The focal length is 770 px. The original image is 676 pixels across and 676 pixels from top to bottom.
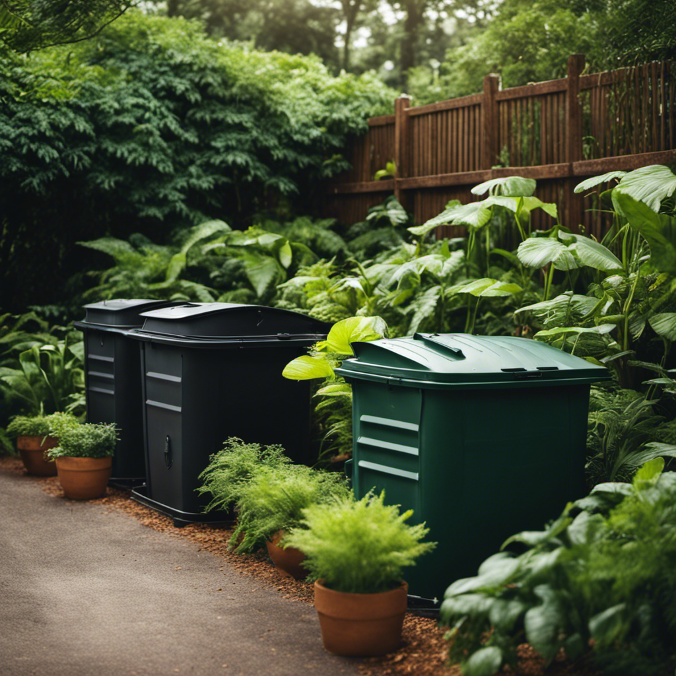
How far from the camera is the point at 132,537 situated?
492 cm

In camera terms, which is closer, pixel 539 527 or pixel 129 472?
pixel 539 527

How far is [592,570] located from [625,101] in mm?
5505

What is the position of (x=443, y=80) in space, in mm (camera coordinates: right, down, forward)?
(2106, -5111, 15328)

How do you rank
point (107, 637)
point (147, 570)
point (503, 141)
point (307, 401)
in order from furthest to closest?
point (503, 141)
point (307, 401)
point (147, 570)
point (107, 637)

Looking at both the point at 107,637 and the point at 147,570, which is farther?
the point at 147,570

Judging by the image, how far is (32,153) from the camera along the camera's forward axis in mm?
8781

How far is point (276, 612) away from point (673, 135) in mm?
5318

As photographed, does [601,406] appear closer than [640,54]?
Yes

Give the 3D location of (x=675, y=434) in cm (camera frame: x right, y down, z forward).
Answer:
(171, 49, 391)

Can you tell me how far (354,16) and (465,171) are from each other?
54.0 feet

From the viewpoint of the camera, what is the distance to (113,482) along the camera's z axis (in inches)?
244

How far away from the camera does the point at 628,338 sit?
465cm

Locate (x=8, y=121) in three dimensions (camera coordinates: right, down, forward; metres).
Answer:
(-3.63, -2.38, 8.49)

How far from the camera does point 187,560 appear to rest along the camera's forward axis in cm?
446

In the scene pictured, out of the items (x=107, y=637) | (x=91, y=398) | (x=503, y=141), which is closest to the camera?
(x=107, y=637)

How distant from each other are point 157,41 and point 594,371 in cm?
824

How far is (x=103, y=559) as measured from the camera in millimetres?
4488

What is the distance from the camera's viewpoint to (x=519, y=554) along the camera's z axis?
3.67 meters

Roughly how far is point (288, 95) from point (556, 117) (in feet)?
14.3

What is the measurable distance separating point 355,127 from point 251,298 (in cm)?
333

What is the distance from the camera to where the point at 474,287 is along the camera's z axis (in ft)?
17.2

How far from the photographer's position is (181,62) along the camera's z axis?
9.89 meters
